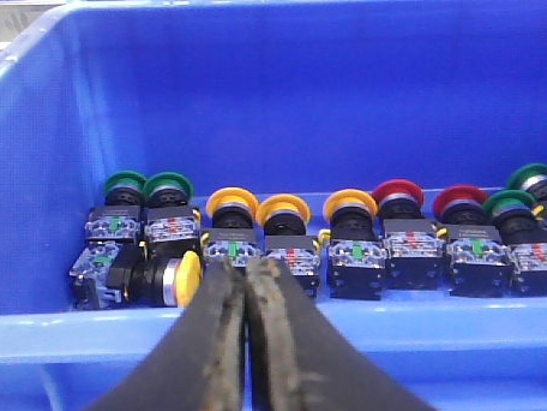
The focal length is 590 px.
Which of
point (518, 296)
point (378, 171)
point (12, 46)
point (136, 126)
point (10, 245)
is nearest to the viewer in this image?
point (10, 245)

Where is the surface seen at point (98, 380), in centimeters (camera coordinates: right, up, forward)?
(-4.5, -4.5, 15.4)

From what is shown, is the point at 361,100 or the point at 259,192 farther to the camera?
the point at 259,192

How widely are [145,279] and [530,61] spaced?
31.2 centimetres

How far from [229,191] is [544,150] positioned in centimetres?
25.0

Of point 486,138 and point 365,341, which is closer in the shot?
point 365,341

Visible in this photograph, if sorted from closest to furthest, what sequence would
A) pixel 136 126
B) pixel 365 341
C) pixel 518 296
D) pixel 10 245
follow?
1. pixel 365 341
2. pixel 10 245
3. pixel 518 296
4. pixel 136 126

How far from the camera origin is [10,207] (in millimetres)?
286

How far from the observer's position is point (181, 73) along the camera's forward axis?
16.44 inches

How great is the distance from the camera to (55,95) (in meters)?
0.358

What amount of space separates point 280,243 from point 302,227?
0.085ft

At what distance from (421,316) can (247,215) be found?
267 mm

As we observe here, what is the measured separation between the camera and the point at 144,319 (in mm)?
147

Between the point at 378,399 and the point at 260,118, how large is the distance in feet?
1.253

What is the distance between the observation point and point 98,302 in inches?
14.22

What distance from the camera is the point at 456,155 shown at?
47.0 cm

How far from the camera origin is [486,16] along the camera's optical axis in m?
0.412

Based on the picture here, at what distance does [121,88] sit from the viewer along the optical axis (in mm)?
420

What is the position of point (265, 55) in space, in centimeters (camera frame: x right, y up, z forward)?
(-0.5, 10.7, 41.5)

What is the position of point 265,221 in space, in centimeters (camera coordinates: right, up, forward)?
(-0.5, -1.1, 40.8)

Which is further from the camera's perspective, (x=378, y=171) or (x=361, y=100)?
(x=378, y=171)

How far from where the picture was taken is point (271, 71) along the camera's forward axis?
42.1 cm

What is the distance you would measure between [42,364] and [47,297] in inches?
7.89
